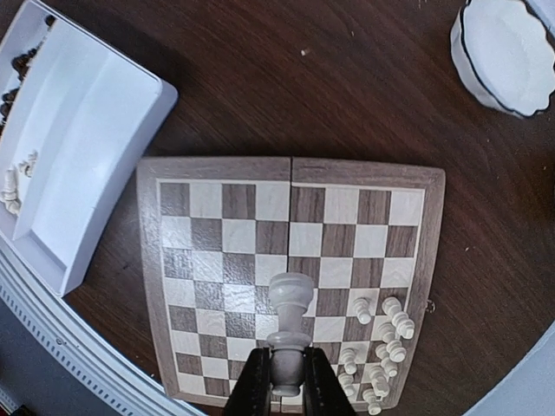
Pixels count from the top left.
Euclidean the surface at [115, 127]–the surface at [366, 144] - 25.1 centimetres
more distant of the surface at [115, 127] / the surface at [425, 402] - The surface at [425, 402]
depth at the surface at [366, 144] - 26.3 centimetres
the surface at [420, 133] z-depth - 26.0 centimetres
